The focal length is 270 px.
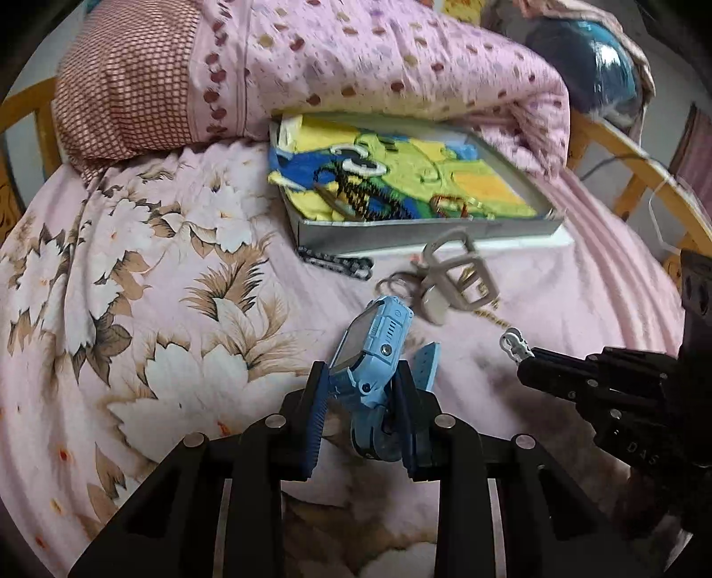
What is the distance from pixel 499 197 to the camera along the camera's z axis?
32.2cm

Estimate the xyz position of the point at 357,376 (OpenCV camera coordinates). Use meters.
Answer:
(0.000, 0.028, 0.096)

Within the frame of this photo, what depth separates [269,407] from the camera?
0.418ft

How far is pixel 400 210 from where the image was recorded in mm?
250

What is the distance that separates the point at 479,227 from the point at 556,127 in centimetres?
41.1

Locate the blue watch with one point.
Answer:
(372, 351)

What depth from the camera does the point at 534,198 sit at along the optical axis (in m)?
0.322

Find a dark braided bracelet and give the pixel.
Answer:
[336,264]

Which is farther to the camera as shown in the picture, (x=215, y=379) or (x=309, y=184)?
(x=309, y=184)

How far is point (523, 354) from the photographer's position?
146 mm

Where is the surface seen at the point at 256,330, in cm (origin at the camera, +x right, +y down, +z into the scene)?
(-5.9, 1.8, 15.3)

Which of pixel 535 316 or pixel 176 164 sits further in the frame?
pixel 176 164

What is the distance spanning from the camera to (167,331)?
0.446 ft

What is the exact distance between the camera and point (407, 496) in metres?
0.107

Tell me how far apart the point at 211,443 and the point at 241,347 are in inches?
3.29

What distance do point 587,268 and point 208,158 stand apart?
19.77 inches

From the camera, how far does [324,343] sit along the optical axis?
15.6cm

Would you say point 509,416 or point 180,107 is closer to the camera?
point 509,416

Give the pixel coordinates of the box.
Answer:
[423, 229]

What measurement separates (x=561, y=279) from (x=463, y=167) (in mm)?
219
